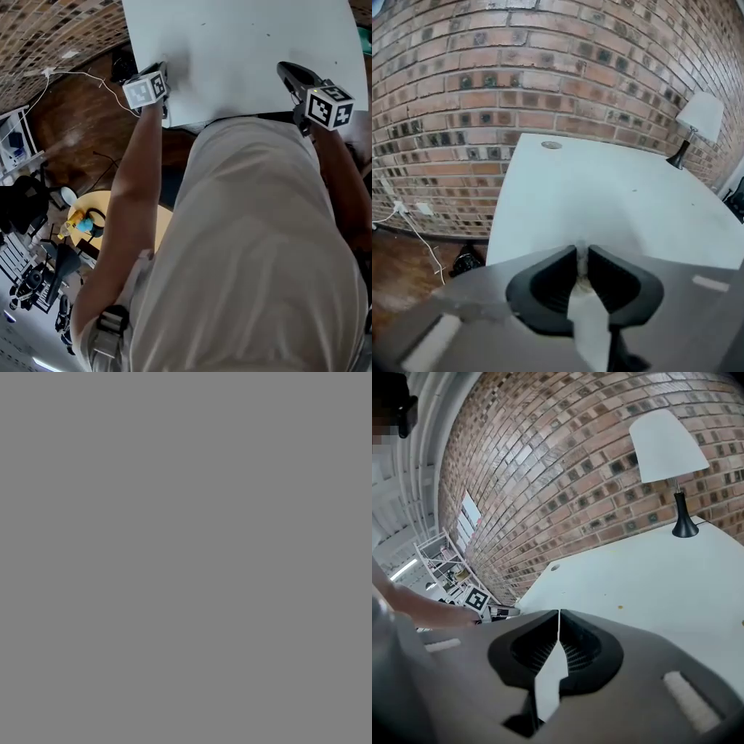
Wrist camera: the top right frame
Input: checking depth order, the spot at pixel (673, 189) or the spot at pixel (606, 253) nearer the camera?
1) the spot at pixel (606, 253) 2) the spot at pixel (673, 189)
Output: 1
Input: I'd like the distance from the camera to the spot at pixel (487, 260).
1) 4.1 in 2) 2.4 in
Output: 1
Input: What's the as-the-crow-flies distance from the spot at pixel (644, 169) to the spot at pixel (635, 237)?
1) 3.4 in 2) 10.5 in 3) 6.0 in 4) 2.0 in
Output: 2
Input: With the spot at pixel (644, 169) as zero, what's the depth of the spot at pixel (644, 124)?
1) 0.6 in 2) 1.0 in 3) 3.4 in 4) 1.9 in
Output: 3
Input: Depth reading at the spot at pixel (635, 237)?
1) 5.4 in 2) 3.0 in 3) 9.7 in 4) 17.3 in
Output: 1
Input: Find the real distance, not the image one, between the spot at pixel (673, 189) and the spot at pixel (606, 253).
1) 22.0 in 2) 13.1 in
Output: 2
